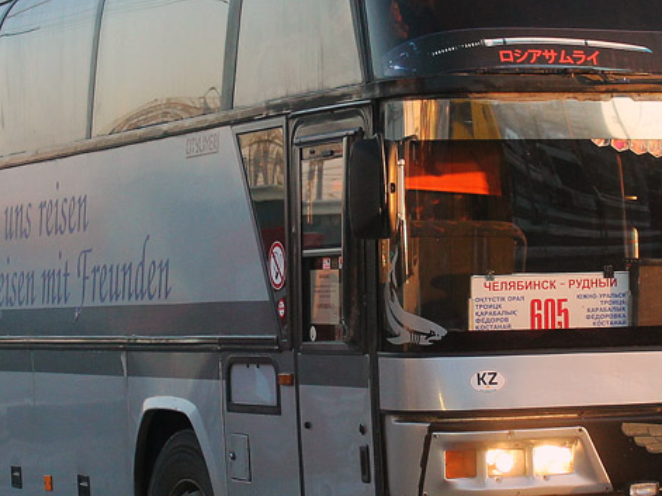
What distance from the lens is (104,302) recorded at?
996 centimetres

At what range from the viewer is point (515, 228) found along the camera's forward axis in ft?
23.0

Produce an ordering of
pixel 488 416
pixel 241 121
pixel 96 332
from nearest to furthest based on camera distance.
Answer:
pixel 488 416 < pixel 241 121 < pixel 96 332

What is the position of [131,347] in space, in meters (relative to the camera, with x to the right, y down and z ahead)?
(-0.97, 0.48, 9.63)

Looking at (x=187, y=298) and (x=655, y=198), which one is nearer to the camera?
(x=655, y=198)

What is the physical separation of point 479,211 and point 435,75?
1.69 ft

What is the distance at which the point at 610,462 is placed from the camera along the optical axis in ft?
23.2

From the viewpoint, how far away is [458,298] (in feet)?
23.0

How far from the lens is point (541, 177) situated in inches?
277

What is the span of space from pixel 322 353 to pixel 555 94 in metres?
1.41

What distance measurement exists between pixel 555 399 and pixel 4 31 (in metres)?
5.77

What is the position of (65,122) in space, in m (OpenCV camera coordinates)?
(-1.41, -0.67, 10.54)

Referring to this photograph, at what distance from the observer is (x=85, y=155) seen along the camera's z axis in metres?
10.2

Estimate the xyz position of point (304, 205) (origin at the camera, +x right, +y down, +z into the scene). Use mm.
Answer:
(-106, -169, 7884)

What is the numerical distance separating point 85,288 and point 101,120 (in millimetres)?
876

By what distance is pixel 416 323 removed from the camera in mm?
7019

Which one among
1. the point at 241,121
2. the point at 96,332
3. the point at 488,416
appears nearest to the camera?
the point at 488,416

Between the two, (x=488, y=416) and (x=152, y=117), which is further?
(x=152, y=117)

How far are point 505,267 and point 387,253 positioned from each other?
1.41 feet

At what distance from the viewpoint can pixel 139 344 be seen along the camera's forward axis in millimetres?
9532

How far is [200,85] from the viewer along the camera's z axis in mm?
9051

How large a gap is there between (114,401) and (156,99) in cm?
155

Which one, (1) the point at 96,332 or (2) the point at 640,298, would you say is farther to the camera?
(1) the point at 96,332
